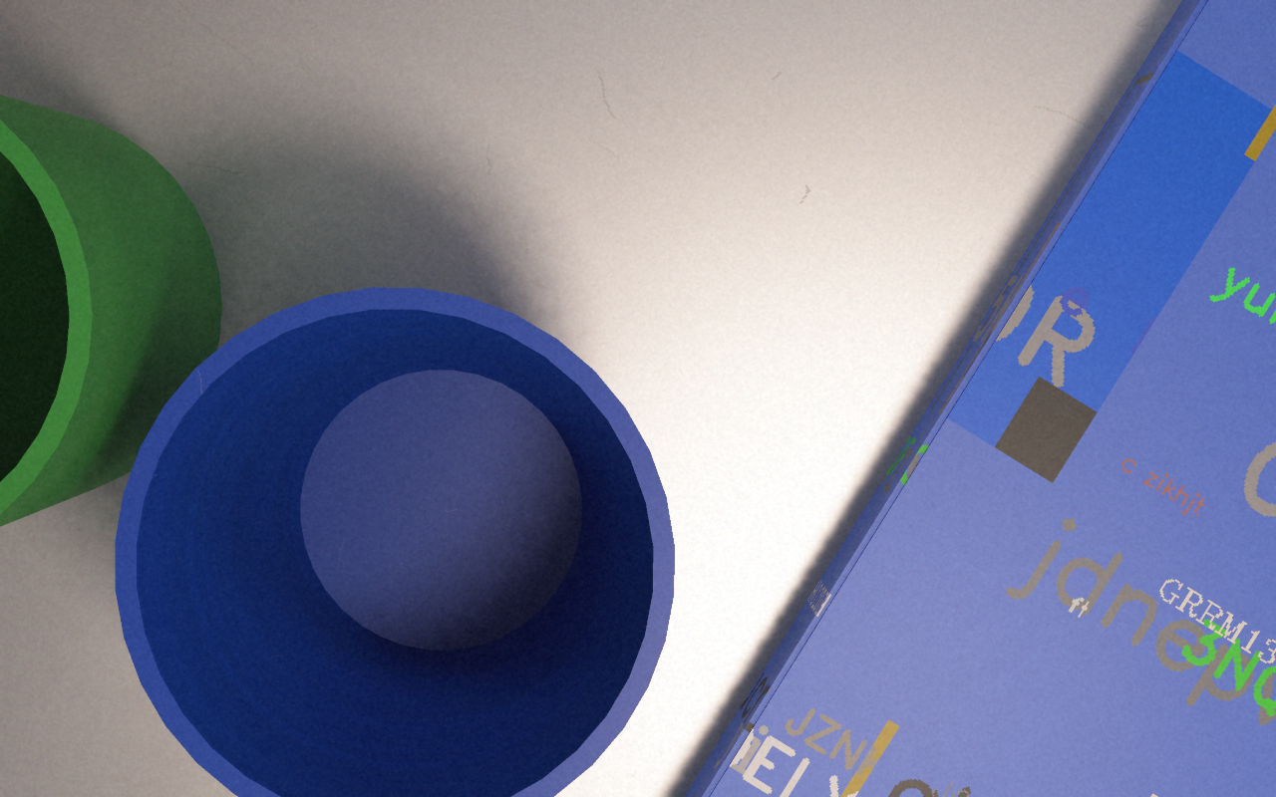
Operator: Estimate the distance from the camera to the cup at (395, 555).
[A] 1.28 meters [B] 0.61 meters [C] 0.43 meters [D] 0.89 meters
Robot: C
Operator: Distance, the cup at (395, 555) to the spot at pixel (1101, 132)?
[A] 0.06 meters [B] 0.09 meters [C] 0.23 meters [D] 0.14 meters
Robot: D
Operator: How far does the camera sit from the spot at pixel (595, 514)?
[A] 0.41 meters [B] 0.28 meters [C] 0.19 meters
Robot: A
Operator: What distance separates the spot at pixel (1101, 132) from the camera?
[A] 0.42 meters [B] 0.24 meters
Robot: A
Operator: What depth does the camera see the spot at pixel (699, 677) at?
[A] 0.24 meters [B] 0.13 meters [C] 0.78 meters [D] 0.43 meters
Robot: D
